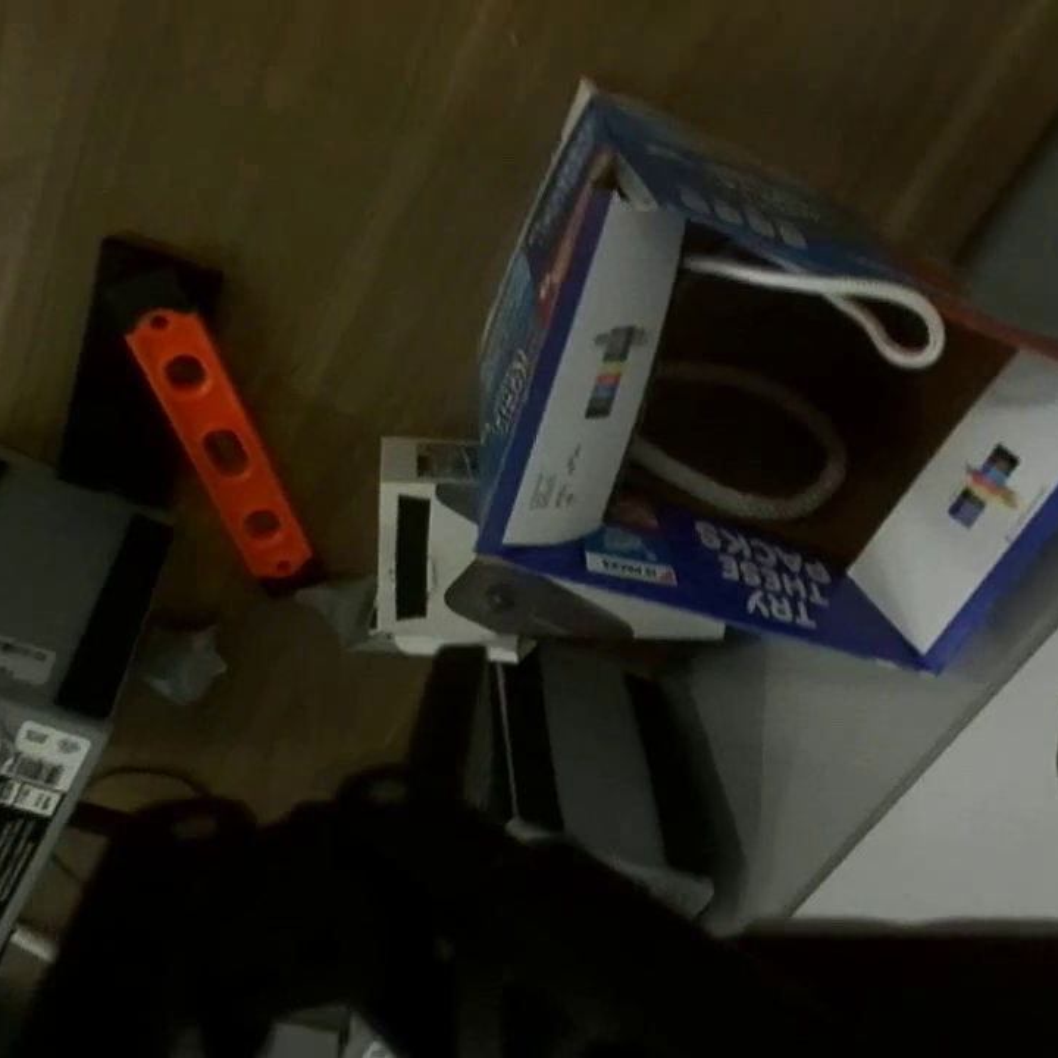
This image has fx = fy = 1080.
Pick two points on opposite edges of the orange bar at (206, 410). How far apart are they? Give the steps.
Actual span: about 19.1 cm
Edge pixels: (153, 310), (294, 575)
Span in pixels = sqrt((294 - 153)^2 + (575 - 310)^2) = 300 px
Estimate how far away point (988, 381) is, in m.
0.538
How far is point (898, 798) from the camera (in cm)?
57.9
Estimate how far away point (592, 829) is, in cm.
62.3
